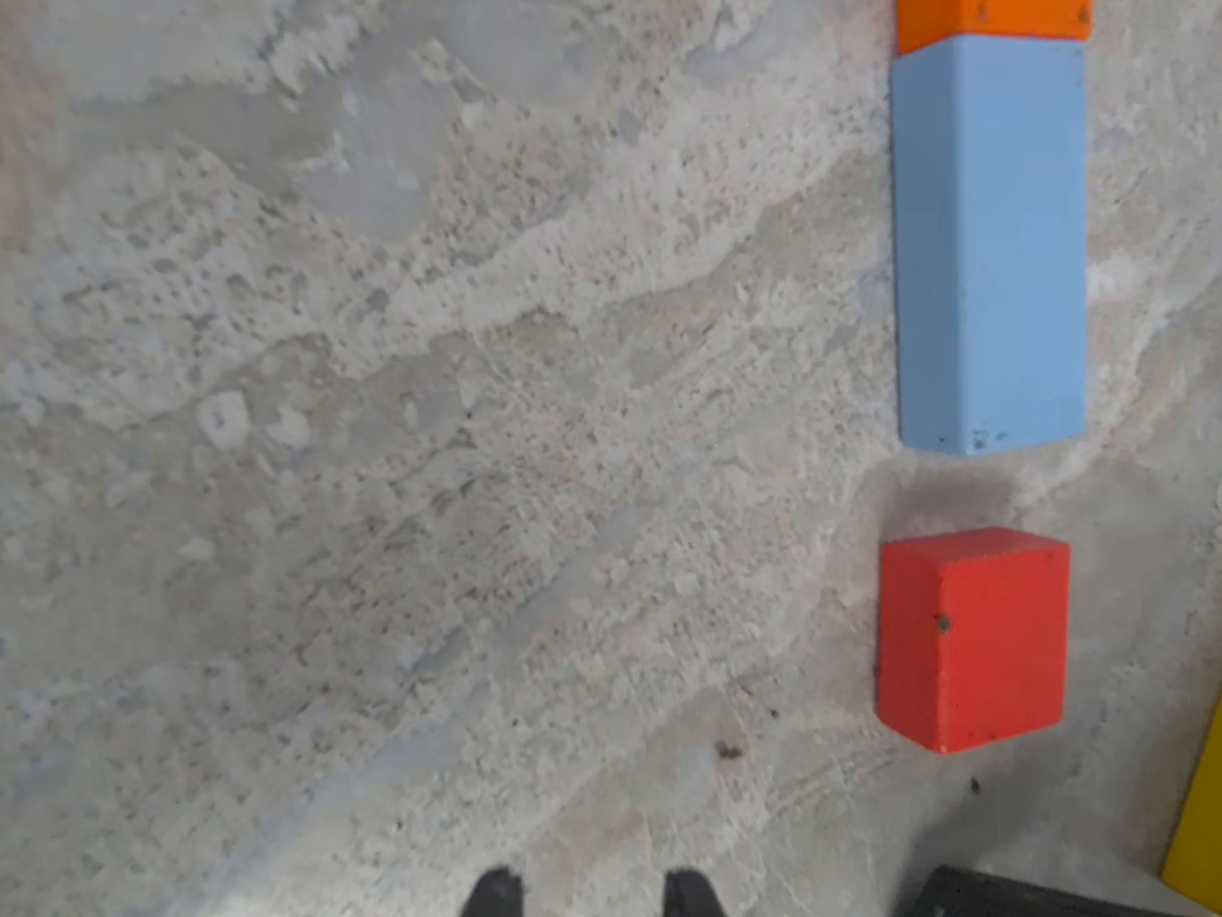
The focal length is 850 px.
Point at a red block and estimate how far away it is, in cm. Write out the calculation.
Location: (972, 625)
Edges: (880, 638), (1065, 643)
Size in pixels = sqrt((1065 - 880)**2 + (643 - 638)**2) = 185 px
Real size ~ 3.2 cm
Distance = focal length * real size / size in pixels = 850 * 3.2 / 185 = 14.7 cm
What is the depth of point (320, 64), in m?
0.104
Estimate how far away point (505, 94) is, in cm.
11.3
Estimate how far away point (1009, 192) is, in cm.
13.3
